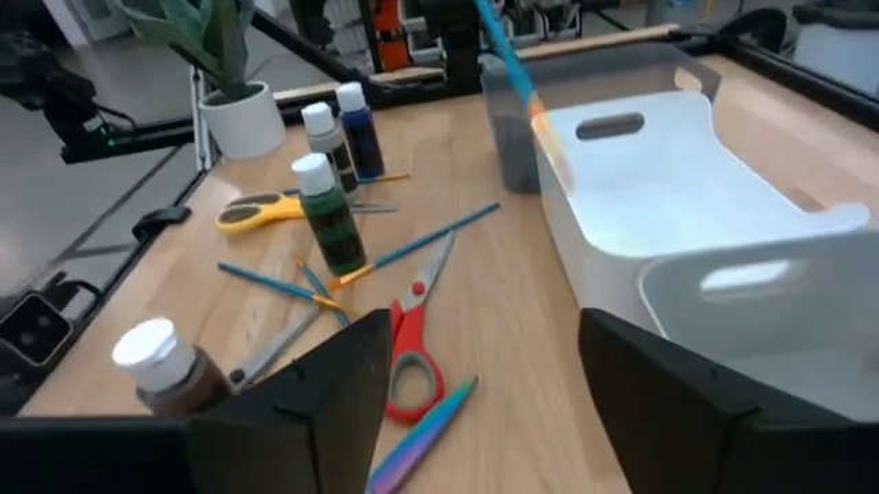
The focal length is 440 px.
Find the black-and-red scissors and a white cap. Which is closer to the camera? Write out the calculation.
Black-and-red scissors: at (409, 356), depth ≈ 28.4 cm
White cap: at (154, 356), depth ≈ 19.1 cm
Comparison: 19.1 < 28.4
Closer to the camera: white cap
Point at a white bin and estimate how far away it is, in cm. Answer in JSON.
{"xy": [786, 327], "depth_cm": 24.0}
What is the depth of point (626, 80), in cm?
48.0
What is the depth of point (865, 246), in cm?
20.9
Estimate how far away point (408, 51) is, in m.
2.50
